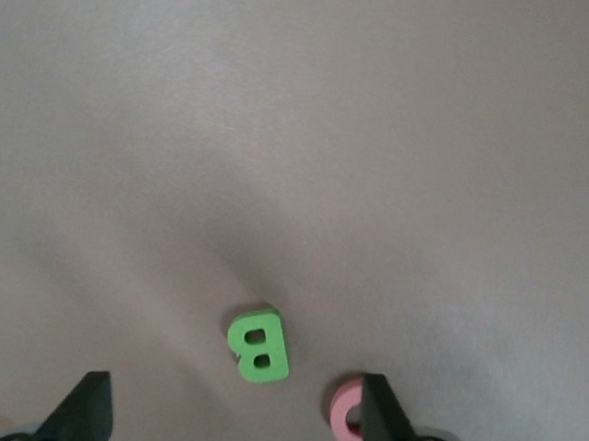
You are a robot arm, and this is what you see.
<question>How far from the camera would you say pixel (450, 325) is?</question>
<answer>21.8 cm.</answer>
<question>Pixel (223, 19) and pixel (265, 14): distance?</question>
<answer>1.8 cm.</answer>
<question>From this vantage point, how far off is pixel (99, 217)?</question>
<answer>20.7 cm.</answer>
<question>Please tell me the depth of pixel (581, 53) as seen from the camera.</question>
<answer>21.1 cm.</answer>
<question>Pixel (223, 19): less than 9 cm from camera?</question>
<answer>No.</answer>
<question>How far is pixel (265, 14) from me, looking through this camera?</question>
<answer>20.3 cm.</answer>
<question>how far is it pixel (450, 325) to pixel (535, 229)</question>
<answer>5.9 cm.</answer>
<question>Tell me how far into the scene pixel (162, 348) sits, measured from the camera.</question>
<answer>21.3 cm.</answer>
